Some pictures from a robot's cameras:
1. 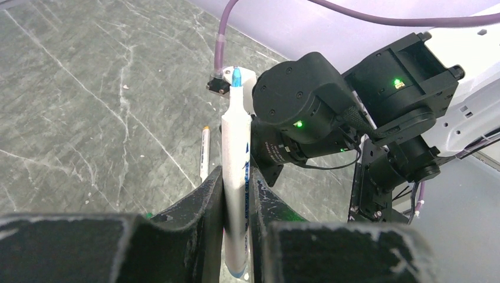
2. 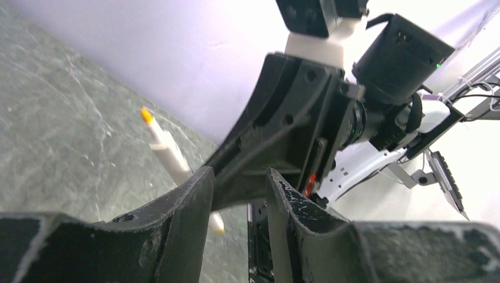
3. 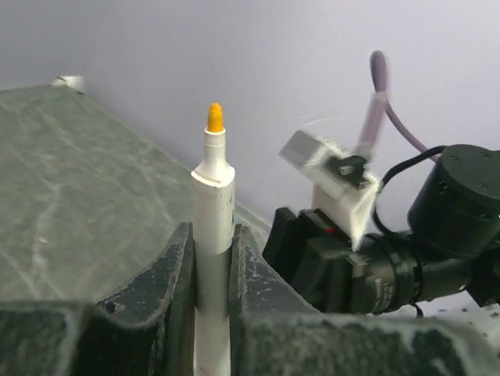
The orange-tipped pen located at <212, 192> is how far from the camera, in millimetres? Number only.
106
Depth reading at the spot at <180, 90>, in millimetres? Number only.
809
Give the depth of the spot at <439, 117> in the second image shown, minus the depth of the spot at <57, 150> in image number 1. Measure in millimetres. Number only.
74
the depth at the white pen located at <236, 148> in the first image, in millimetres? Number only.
113
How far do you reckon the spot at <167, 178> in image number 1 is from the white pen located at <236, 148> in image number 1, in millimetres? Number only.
288
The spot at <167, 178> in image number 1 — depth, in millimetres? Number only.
373
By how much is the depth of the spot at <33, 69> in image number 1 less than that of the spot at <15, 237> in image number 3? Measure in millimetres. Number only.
92
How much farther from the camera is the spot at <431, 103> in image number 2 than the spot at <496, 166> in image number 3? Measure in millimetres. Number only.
103
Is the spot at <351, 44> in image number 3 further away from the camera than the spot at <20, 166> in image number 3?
yes
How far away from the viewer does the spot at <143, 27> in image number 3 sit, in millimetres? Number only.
782
